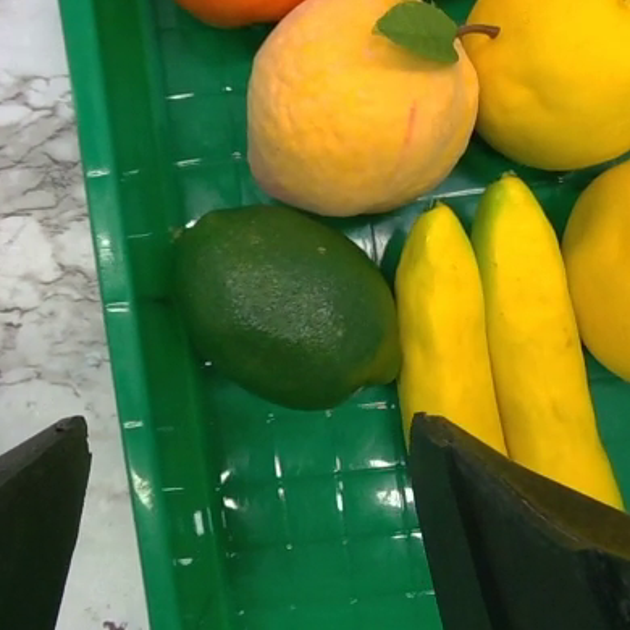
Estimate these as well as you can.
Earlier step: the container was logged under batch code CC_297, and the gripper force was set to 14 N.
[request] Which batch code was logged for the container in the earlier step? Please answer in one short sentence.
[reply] The container was logged under batch code CC_297.
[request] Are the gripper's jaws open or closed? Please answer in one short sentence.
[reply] The gripper's jaws are open.
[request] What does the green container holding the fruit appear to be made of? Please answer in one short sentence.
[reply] It appears to be made of plastic.
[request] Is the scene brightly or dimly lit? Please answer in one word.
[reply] Brightly.
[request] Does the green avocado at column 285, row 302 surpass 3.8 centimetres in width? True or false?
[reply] True.
